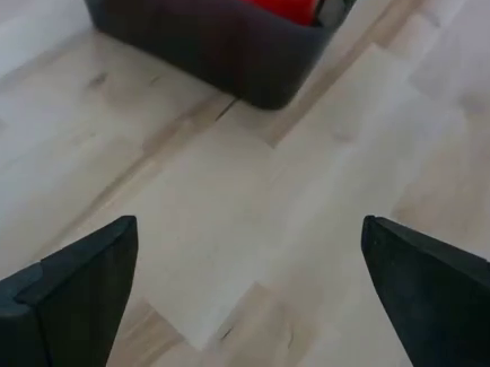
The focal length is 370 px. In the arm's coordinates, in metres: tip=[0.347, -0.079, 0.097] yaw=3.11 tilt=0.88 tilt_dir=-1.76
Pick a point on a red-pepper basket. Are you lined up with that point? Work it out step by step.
Red-pepper basket: at (192, 28)
Going straight down, the gripper lands at: (202, 296)
Offset right in the picture ≈ -0.017 m
Offset up in the picture ≈ 0.157 m
Picture right, in the arm's axes = (cos(yaw), sin(yaw)) = (cos(3.11), sin(3.11)) = (-1.000, 0.032)
Picture up, in the arm's axes = (-sin(yaw), cos(yaw)) = (-0.032, -1.000)
Move = offset right × picture right + offset up × picture up = -0.017 × (-1.000, 0.032) + 0.157 × (-0.032, -1.000) = (0.012, -0.158) m
Target = tip + move = (0.347, -0.079) + (0.012, -0.158) = (0.359, -0.237) m
Distance to move = √(0.012² + (-0.158)²) = 0.158 m
Lined up (within 0.02 m)? 0.158 ≥ 0.02, so no
